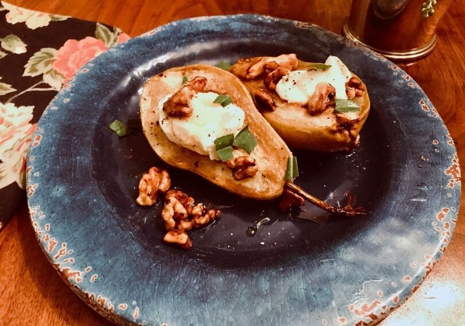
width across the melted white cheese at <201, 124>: 5 cm
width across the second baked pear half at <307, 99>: 6 cm
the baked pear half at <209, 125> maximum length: 10 cm
